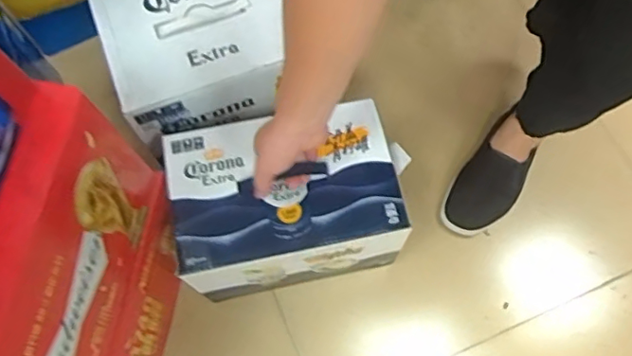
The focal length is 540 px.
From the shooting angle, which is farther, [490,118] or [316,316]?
[490,118]

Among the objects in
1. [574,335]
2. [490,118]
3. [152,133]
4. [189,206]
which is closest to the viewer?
[189,206]

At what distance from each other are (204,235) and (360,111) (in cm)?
24.5

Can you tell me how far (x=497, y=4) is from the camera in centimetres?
98.9

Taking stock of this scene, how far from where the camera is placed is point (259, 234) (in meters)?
0.63

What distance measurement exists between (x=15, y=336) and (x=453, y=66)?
0.78 metres

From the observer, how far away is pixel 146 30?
68.5cm

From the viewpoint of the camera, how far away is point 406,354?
30.91 inches

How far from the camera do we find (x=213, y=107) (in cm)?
71.0

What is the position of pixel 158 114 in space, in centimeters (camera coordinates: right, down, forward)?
(-19.5, -7.9, 67.3)

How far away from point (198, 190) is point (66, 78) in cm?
50.1

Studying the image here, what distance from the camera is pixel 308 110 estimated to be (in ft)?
1.61

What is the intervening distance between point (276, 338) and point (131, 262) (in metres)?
0.29

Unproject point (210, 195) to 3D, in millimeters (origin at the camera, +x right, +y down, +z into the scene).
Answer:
(-125, 21, 648)

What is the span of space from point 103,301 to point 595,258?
2.332 feet

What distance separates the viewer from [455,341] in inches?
31.12

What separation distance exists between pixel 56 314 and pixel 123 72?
1.053ft

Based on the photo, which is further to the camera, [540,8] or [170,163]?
[540,8]

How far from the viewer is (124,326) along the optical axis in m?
0.61

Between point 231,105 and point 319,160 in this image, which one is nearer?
point 319,160

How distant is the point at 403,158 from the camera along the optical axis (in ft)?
2.27

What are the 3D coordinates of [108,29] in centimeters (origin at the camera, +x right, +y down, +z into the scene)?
(-26.1, -18.7, 68.5)

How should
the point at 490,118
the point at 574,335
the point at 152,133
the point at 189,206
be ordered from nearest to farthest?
the point at 189,206 → the point at 152,133 → the point at 574,335 → the point at 490,118
